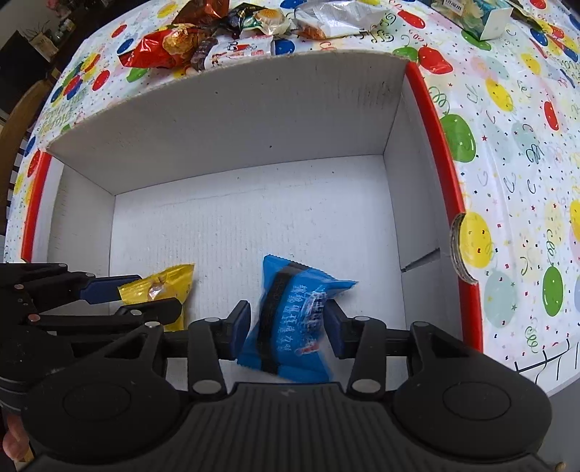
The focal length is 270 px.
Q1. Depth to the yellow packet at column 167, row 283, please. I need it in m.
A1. 0.175 meters.

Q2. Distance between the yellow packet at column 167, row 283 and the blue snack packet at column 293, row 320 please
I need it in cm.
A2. 9.7 centimeters.

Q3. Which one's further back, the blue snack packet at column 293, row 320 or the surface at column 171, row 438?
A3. The blue snack packet at column 293, row 320.

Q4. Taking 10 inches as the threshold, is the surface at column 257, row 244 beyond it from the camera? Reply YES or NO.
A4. NO.

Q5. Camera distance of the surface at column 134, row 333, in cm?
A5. 7.9 centimeters.

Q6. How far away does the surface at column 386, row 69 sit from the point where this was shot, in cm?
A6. 12.4 centimeters.

